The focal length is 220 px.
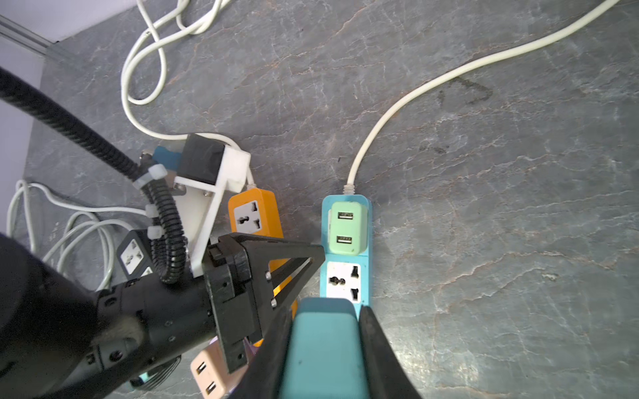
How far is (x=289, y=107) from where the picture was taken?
30.3 cm

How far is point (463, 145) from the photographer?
230 mm

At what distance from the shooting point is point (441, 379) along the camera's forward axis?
0.685 feet

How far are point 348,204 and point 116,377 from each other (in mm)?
173

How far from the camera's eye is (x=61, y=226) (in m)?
0.432

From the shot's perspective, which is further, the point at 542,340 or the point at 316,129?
the point at 316,129

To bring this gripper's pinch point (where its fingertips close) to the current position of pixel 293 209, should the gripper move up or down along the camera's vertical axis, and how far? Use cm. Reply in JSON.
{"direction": "up", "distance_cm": 3.1}

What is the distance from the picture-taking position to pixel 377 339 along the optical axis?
7.4 cm

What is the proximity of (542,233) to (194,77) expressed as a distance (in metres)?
0.490

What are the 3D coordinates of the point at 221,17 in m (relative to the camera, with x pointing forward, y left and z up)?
(0.369, 0.166, 0.270)

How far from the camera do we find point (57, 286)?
0.097 metres

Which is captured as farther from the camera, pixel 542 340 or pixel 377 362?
pixel 542 340

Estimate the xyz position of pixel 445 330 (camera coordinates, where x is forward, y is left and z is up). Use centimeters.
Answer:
(21.3, -11.6, -12.3)

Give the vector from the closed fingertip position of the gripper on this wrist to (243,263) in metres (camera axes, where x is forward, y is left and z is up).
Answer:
(0.062, 0.054, 0.004)

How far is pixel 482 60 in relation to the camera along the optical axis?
22.9cm

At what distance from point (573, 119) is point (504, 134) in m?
0.054

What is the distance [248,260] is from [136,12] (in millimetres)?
578

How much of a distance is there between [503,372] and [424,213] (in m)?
0.143

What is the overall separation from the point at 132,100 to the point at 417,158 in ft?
1.588

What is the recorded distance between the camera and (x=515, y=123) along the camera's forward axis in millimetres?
219

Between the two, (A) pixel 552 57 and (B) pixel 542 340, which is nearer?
(B) pixel 542 340

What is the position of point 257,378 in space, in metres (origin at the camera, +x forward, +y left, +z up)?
(0.060, 0.017, -0.047)

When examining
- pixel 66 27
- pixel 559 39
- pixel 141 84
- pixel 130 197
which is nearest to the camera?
pixel 559 39

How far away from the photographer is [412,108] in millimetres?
251

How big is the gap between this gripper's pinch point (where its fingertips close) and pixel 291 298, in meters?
0.102

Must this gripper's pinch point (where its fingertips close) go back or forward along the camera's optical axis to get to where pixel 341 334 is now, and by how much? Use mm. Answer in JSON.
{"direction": "back", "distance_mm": 17}

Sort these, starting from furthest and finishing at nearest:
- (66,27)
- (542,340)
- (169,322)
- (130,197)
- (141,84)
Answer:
1. (66,27)
2. (141,84)
3. (130,197)
4. (542,340)
5. (169,322)
